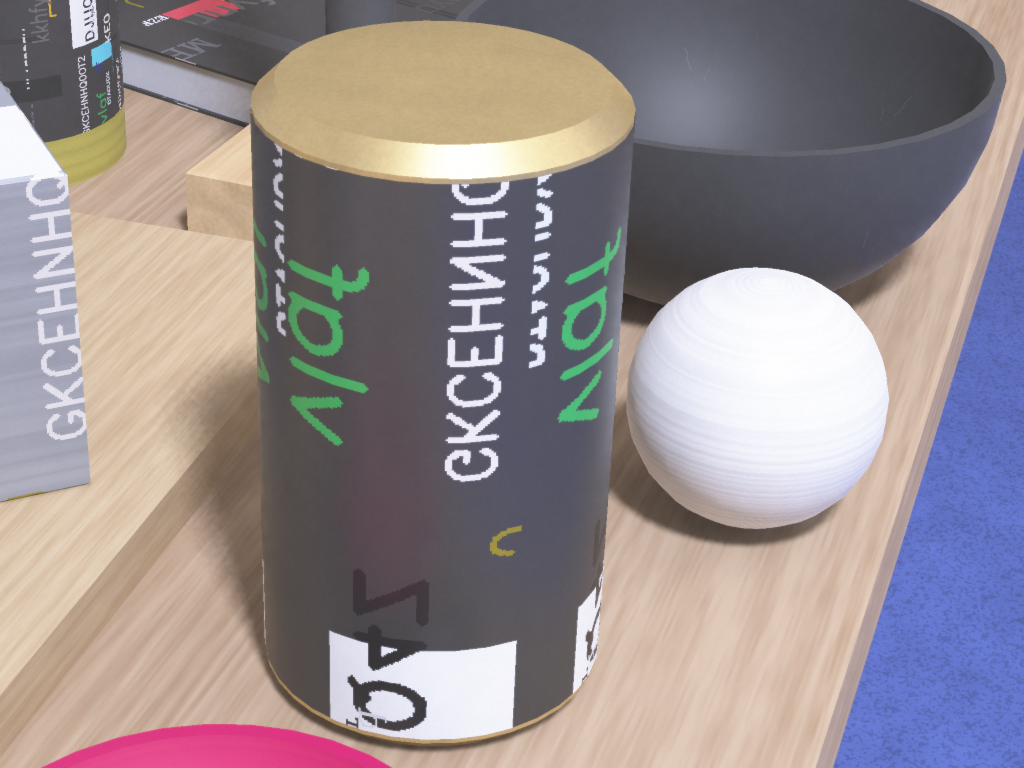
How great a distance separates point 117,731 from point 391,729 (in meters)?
0.052

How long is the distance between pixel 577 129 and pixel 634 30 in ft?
0.918

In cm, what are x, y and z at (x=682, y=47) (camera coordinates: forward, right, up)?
(61.1, 5.1, 10.0)

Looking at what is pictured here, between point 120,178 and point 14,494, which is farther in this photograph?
point 120,178

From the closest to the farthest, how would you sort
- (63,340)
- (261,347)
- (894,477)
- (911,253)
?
1. (261,347)
2. (63,340)
3. (894,477)
4. (911,253)

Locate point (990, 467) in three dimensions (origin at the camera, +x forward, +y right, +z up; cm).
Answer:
(186.4, 43.3, -7.6)

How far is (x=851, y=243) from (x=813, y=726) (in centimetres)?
14.9

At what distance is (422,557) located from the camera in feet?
1.184

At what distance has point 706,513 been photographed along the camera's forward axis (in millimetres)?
442

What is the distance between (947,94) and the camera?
1.864 ft

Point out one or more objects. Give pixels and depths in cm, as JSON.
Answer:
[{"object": "ball", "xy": [757, 398], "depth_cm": 42.1}]

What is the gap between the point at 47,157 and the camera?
407 mm

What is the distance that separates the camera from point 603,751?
1.271ft

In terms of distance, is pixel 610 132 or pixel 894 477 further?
pixel 894 477

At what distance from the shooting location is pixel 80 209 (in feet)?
1.926

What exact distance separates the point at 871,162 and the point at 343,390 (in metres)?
0.187

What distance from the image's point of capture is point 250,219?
0.561 metres

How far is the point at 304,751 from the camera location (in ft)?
1.155
